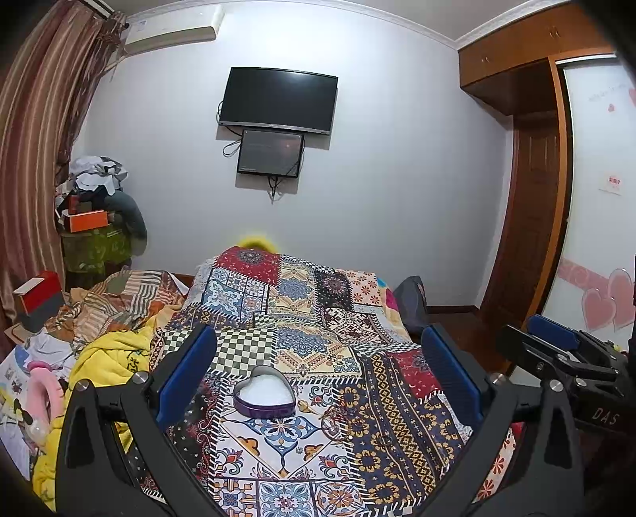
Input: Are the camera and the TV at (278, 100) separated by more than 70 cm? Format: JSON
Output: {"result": true}
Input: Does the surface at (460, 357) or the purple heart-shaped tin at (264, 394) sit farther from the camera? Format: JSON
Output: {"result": "purple heart-shaped tin at (264, 394)"}
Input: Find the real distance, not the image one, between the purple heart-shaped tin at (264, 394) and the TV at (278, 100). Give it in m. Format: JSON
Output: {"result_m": 1.559}
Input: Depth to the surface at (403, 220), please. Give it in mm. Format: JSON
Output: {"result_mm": 1732}
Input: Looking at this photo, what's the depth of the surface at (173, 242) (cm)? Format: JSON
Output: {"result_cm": 155.1}
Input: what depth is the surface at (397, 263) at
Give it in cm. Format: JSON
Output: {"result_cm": 183.3}
